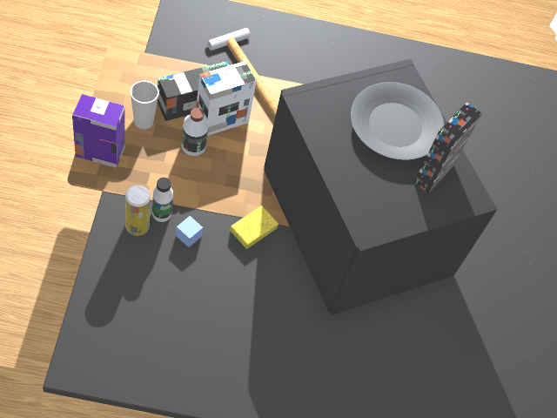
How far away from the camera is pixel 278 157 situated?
6.908 ft

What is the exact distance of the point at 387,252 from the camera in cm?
186.7

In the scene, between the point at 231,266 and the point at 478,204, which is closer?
the point at 478,204

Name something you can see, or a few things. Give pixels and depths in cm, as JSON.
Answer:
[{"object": "hammer", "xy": [241, 57], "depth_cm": 236.2}, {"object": "bottle", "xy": [195, 132], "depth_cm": 214.3}]

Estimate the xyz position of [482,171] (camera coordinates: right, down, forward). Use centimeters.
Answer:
(50.1, -9.1, 231.5)

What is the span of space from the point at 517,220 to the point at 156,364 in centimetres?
92.7

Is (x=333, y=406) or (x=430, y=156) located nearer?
(x=430, y=156)

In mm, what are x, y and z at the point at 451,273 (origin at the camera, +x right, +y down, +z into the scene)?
(391, 147, 2134)

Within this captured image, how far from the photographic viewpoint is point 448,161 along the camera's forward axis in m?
1.839

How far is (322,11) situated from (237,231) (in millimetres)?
1617

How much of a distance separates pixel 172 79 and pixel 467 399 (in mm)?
983

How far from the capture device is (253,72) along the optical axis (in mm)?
2342

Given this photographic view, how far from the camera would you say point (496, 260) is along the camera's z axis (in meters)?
2.189

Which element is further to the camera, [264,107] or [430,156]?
[264,107]

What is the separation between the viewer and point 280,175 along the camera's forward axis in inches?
83.55

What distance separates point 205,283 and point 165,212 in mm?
182

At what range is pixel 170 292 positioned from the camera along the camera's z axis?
2.034 metres

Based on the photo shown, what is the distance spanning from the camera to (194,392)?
6.322 ft
